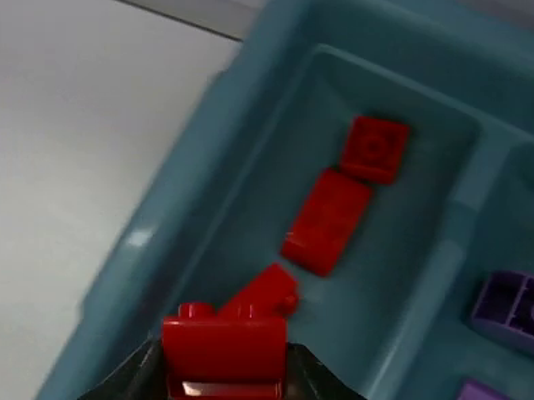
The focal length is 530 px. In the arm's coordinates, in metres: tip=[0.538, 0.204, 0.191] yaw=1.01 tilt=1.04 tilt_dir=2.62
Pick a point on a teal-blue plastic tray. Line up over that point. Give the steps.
Teal-blue plastic tray: at (530, 173)
Going straight down, the gripper lands at: (223, 353)
Gap right in the picture ≈ 0.159 m
Gap up in the picture ≈ 0.104 m
Picture right, in the arm's axes = (cos(yaw), sin(yaw)) = (cos(1.01), sin(1.01)) = (0.532, 0.847)
Picture up, in the arm's axes = (-sin(yaw), cos(yaw)) = (-0.847, 0.532)
Move = gap right × picture right + gap up × picture up = 0.159 × (0.532, 0.847) + 0.104 × (-0.847, 0.532) = (-0.003, 0.190) m
New position = tip + move = (0.538, 0.204) + (-0.003, 0.190) = (0.535, 0.394) m
Distance to move = √((-0.003)² + 0.190²) = 0.190 m
Lined up before the move (within 0.02 m)? 0.190 ≥ 0.02, so no
